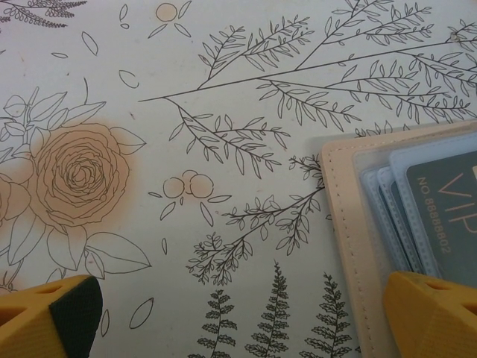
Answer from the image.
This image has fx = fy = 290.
In the tool frame, the peach rose at (77, 183) is offset from the fingertips by 0.064 m left, 0.022 m up and 0.032 m forward.
The distance separating the tan card holder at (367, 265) from the fingertips is 0.047 m.
